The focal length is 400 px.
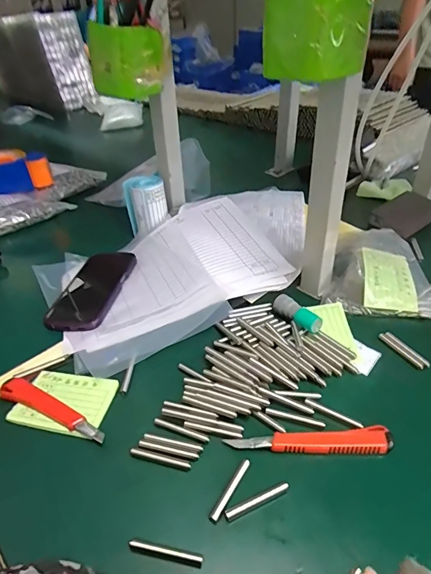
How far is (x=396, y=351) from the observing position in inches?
18.40

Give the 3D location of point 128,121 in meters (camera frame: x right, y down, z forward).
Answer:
(-0.277, -0.528, 1.276)

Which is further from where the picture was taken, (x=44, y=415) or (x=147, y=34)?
(x=147, y=34)

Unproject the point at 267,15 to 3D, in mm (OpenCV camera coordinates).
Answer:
(44, -227, 336)

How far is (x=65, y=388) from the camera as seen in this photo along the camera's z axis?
44.5 centimetres

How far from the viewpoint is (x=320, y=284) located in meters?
0.540

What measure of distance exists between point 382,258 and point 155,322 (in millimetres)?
318

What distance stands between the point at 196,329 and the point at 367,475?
23.3 centimetres

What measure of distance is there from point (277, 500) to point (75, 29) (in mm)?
1808

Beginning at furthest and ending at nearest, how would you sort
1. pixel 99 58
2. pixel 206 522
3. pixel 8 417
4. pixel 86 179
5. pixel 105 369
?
pixel 86 179 → pixel 99 58 → pixel 105 369 → pixel 8 417 → pixel 206 522

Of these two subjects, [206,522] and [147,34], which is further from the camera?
[147,34]

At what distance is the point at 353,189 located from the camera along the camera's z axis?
815 mm

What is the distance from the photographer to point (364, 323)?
1.661ft

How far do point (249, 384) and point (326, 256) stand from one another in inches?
7.94

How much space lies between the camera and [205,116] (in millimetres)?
1351

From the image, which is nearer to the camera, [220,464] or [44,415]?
[220,464]

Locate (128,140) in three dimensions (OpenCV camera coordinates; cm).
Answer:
(-28.9, -48.7, 133.2)

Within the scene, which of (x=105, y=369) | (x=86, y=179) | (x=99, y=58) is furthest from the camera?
(x=86, y=179)

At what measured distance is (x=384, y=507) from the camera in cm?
33.7

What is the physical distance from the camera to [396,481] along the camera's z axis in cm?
35.1

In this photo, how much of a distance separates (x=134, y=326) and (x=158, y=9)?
0.404 m

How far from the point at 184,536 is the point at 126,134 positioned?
4.078ft

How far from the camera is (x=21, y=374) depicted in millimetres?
464
